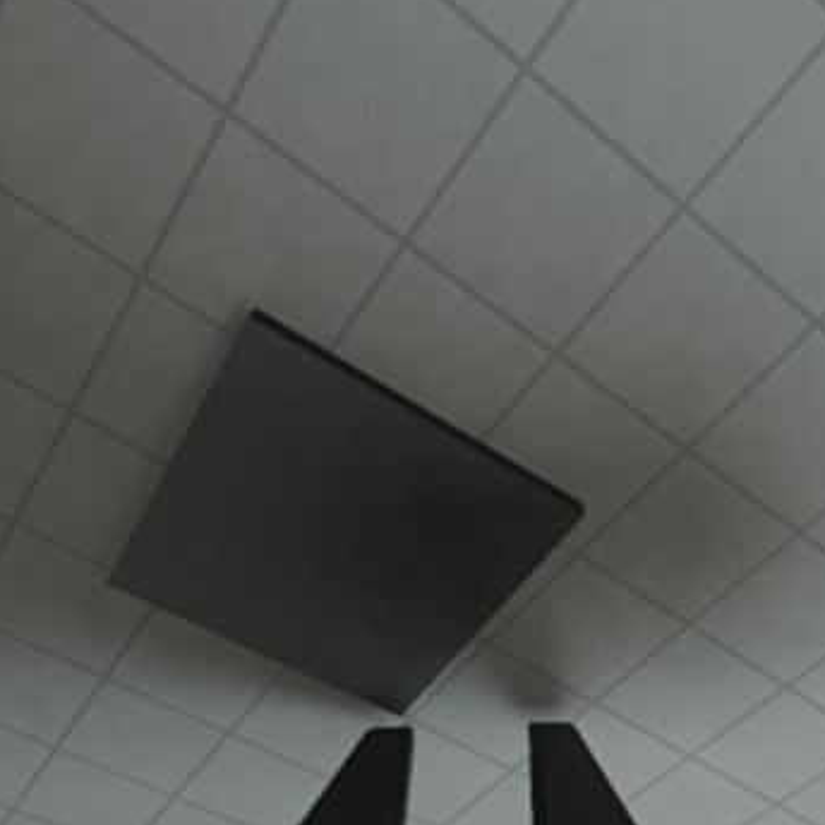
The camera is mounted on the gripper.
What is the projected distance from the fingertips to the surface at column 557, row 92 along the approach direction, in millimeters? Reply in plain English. Moving straight along its axis, the tool tip reaches the level of the surface at column 557, row 92 after 5 mm.
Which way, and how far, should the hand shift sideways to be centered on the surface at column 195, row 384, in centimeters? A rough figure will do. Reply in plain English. To be in line with the surface at column 195, row 384, the fingertips should slide 3 cm to the left.
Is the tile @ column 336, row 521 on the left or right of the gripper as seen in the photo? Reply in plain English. Relative to my fingers, the tile @ column 336, row 521 is on my left.
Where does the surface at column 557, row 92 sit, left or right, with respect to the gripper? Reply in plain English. Horizontally, the surface at column 557, row 92 is offset from the gripper to the right.
